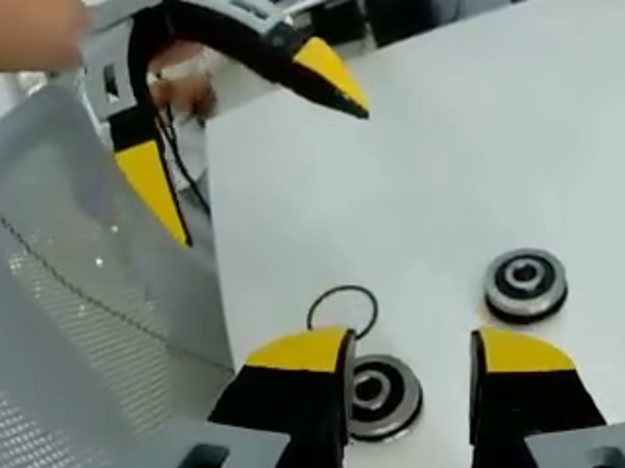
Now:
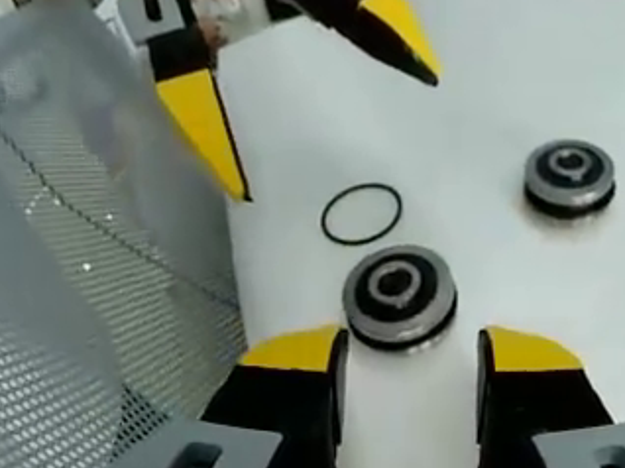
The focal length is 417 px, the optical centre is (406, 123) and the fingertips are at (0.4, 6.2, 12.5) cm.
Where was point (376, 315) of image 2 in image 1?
[356, 415]
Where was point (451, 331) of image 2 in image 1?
[420, 421]
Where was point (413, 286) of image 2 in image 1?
[384, 391]
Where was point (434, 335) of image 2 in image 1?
[405, 427]
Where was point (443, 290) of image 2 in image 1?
[409, 392]
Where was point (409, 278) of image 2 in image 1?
[380, 385]
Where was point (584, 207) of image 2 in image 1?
[542, 312]
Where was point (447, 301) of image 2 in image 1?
[413, 401]
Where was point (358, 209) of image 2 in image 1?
[340, 310]
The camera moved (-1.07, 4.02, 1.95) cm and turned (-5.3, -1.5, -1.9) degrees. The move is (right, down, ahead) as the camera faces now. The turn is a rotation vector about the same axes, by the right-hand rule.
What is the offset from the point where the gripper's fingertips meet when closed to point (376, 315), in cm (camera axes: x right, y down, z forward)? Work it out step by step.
In image 1: (356, 415)
Lens distortion: too large to triangulate
Depth ≈ 13.3 cm
Right of the camera ≈ -1.0 cm
Down from the camera ≈ 6.6 cm
Offset = (right, down, depth) - fingertips = (-1.0, 6.6, 13.3) - (0.4, 6.2, 12.5) = (-1.4, 0.4, 0.8) cm
Between the fingers? maybe
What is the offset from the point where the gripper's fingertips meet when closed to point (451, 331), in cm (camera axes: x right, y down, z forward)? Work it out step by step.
In image 1: (420, 421)
Lens distortion: too large to triangulate
Depth ≈ 14.0 cm
Right of the camera ≈ 1.7 cm
Down from the camera ≈ 7.7 cm
Offset = (right, down, depth) - fingertips = (1.7, 7.7, 14.0) - (0.4, 6.2, 12.5) = (1.3, 1.5, 1.5) cm
Between the fingers? maybe
